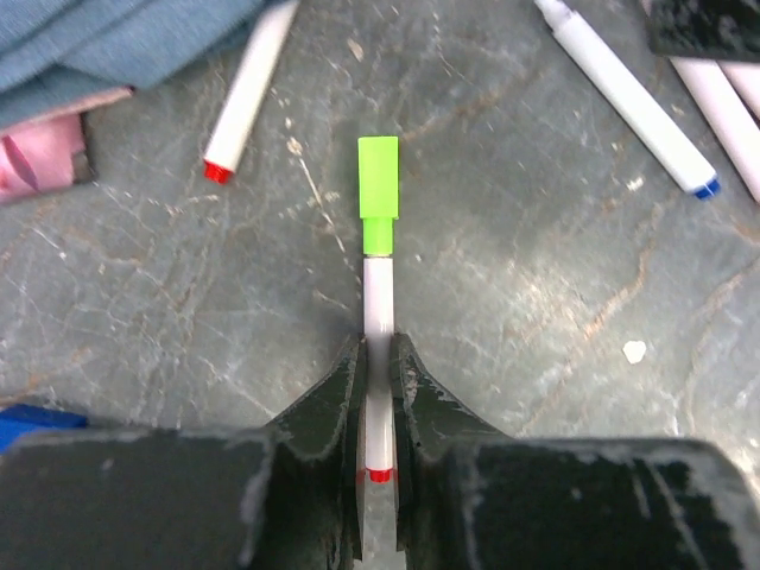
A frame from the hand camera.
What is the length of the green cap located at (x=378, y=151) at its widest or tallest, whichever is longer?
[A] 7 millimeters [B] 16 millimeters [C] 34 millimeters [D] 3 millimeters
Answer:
[C] 34 millimeters
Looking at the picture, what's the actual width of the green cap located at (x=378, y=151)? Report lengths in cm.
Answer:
1.1 centimeters
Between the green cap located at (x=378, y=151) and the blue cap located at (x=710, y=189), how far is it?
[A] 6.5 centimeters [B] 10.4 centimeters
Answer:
[B] 10.4 centimeters
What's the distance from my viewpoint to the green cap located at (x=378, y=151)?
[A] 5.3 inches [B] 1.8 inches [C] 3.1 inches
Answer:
[A] 5.3 inches
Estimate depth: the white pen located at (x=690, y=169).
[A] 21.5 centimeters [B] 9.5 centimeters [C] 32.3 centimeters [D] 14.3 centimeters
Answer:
[D] 14.3 centimeters
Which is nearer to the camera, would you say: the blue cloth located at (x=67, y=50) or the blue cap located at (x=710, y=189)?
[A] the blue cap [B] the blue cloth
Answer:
[B] the blue cloth
